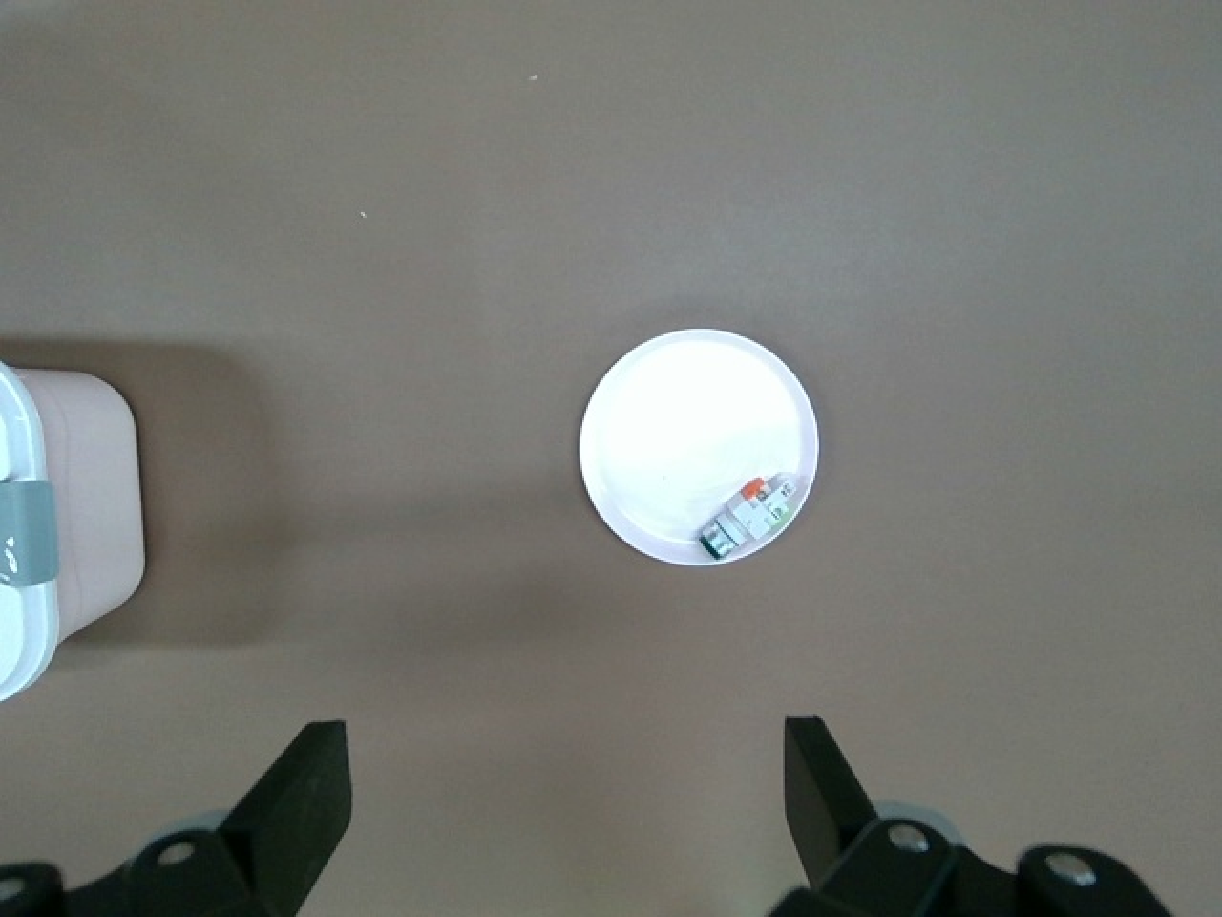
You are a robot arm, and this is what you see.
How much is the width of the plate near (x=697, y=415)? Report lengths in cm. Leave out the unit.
18.5
